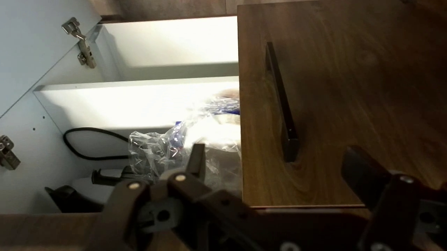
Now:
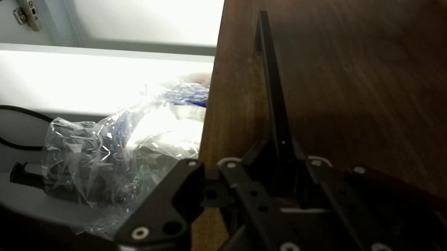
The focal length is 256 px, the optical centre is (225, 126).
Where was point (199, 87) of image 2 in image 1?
[230, 100]
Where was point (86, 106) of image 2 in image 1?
[143, 122]
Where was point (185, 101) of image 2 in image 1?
[222, 111]
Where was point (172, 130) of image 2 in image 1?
[217, 132]
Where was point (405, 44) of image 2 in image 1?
[380, 51]
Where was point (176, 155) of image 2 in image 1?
[222, 148]
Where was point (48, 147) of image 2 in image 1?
[131, 152]
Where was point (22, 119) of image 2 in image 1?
[96, 136]
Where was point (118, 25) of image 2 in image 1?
[150, 54]
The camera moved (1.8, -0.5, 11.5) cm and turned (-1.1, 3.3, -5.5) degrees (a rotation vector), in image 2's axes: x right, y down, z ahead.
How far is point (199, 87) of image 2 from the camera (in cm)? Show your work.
Same point in image 1: (230, 100)
Lens distortion: small
Corrected for the turn = (230, 100) rotated by (1.1, -3.3, 5.5) degrees = (218, 95)
Parallax in x = 218 - 199 = 19 px
Pixels from centre = 218 - 225 = -7 px
Depth = (focal length × move right - pixels from centre × move ahead) / parallax = (256 × 1.8 - (-7) × 11.5) / 19 = (460.8 - (-80.5)) / 19 = 541.3 / 19 = 28.5 cm
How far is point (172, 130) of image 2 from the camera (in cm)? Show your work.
Same point in image 1: (217, 132)
Lens distortion: small
Corrected for the turn = (217, 132) rotated by (1.1, -3.3, 5.5) degrees = (202, 126)
Parallax in x = 202 - 172 = 30 px
Pixels from centre = 202 - 225 = -23 px
Depth = (focal length × move right - pixels from centre × move ahead) / parallax = (256 × 1.8 - (-23) × 11.5) / 30 = (460.8 - (-264.5)) / 30 = 725.3 / 30 = 24.2 cm
